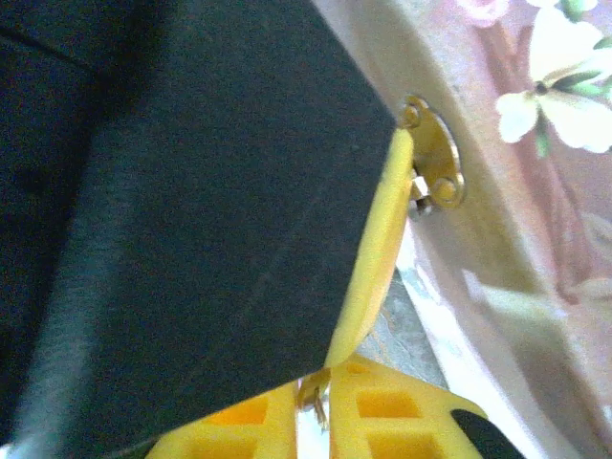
the point at 117,194 range from camera: 3.3 cm
depth to the point at 121,128: 3.2 cm
estimated depth of the point at 235,233: 3.9 cm
deeper object, the point at 336,397 vs the point at 2,186: The point at 336,397
the point at 348,329 distance to camera: 5.4 cm
camera depth of the point at 128,405: 3.6 cm
Euclidean the point at 121,128–the point at 348,329: 3.9 cm
